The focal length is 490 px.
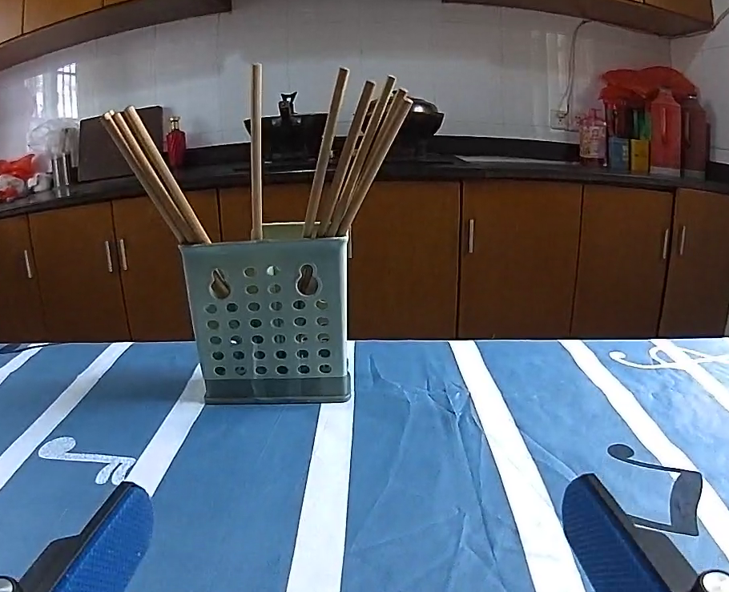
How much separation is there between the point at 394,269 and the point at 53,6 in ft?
5.821

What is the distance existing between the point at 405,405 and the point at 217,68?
1.998 meters

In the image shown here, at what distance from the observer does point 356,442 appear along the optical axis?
1.216 feet

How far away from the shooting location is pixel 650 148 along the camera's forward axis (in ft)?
5.747

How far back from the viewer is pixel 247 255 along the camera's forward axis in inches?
15.00

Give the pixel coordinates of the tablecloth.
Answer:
[416, 462]

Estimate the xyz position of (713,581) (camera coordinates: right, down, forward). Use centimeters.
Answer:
(6.1, 4.7, 5.9)

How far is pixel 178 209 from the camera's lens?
1.174 ft

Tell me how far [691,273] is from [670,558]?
1957mm

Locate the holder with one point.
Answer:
(272,322)

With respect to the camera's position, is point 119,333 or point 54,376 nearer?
point 54,376

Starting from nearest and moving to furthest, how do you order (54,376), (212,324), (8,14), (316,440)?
(316,440)
(212,324)
(54,376)
(8,14)

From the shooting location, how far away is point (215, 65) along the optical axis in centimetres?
194.1

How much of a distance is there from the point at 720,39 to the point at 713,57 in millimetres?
98

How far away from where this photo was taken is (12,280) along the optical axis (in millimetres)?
1596

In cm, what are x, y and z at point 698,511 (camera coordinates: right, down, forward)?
(23.3, 14.3, 26.1)

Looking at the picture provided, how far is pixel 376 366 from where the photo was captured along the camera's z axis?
49.6 centimetres

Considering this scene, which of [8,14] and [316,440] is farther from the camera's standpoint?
[8,14]

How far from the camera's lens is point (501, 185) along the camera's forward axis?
1.535 meters
